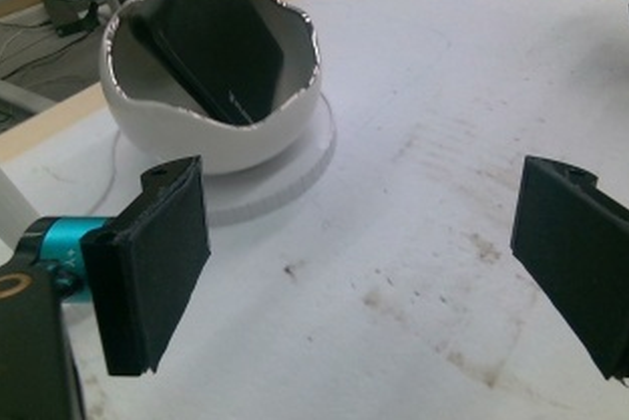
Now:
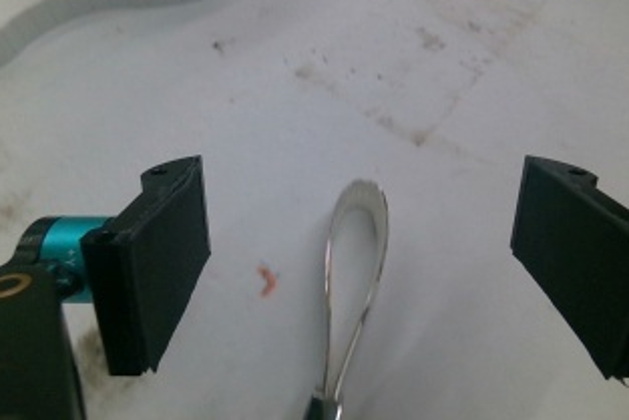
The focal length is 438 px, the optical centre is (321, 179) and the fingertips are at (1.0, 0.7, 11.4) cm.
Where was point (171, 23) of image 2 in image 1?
[244, 243]
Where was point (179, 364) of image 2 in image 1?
out of view
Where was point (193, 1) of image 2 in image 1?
[261, 215]
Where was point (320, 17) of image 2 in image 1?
[379, 226]
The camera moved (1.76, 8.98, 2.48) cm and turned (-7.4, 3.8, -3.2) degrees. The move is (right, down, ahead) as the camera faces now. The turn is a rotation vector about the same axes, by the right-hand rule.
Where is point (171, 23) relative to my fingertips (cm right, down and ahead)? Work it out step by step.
Match in image 1: (244, 243)
Lens distortion: small
With the camera's turn undone = (244, 243) rotated by (7.4, -3.8, 3.2) degrees = (213, 181)
Shift in y = 181 − 23 = 158 px
Pixels from centre = 181 − 179 = 2 px
Depth = (focal length × move down − pixels from centre × move ahead) ÷ shift = (438 × 8.98 − 2 × 2.48) ÷ 158 = (3933.24 − 4.96) ÷ 158 = 3928.28 ÷ 158 = 24.9 cm
Right of the camera = (x − centre x) × depth ÷ focal length = (171 − 321) × 24.9 ÷ 438 = -8.5 cm
Down from the camera = (y − centre y) × depth ÷ focal length = (23 − 179) × 24.9 ÷ 438 = -8.9 cm
Offset = (right, down, depth) − fingertips = (-8.5, -8.9, 24.9) − (1.0, 0.7, 11.4) = (-9.5, -9.6, 13.5) cm
Between the fingers? no
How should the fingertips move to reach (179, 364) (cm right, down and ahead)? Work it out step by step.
Match in image 1: out of view, so can't triangulate
Depth by eye ≈ 13.8 cm
Right of the camera = (x − centre x) × depth ÷ focal length = (179 − 321) × 13.8 ÷ 438 = -4.5 cm
Down from the camera = (y − centre y) × depth ÷ focal length = (364 − 179) × 13.8 ÷ 438 = 5.8 cm
Offset = (right, down, depth) − fingertips = (-4.5, 5.8, 13.8) − (1.0, 0.7, 11.4) = (-5.5, 5.1, 2.4) cm
Between the fingers? no
